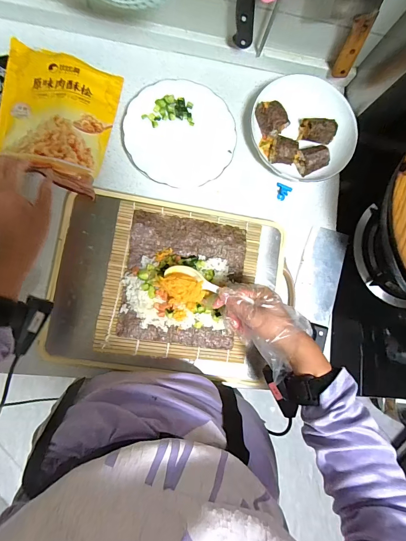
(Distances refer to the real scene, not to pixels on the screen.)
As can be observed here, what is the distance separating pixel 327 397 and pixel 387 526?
0.117 metres

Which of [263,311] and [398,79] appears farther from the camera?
[398,79]

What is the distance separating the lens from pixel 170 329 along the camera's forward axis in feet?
1.623

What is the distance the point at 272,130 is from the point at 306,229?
186 millimetres

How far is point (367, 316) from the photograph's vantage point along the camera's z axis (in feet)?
2.409

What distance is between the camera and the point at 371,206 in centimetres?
59.6

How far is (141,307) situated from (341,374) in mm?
289

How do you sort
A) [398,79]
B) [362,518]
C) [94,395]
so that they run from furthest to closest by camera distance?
[398,79]
[94,395]
[362,518]

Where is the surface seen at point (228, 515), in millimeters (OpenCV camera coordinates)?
(20, 188, 241)

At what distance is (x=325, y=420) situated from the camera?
35.3 cm

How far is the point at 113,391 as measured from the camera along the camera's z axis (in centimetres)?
39.6

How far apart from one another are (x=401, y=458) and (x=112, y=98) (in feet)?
5.631

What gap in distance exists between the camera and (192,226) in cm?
51.2

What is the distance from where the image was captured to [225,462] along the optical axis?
1.031 feet

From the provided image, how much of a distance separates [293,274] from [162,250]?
235 mm

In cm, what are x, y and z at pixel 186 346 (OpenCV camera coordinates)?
(-2.7, 12.0, 49.7)

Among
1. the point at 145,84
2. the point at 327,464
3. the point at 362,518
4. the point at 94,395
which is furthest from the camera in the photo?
the point at 145,84

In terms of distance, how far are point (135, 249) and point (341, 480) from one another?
1.312 feet

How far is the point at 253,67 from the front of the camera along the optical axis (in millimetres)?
593

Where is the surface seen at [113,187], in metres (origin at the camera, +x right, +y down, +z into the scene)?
(-0.153, -0.141, 0.533)

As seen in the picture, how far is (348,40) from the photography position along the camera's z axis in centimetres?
51.5

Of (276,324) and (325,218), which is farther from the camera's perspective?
(325,218)
